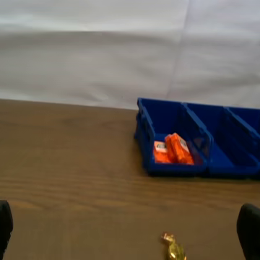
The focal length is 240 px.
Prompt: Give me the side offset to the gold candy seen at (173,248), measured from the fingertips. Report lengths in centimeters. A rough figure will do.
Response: 6 cm right

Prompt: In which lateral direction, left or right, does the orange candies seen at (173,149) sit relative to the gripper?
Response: right

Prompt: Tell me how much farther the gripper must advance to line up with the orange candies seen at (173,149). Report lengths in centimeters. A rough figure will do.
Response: around 29 cm

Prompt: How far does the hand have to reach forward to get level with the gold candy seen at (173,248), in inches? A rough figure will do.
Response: around 5 in

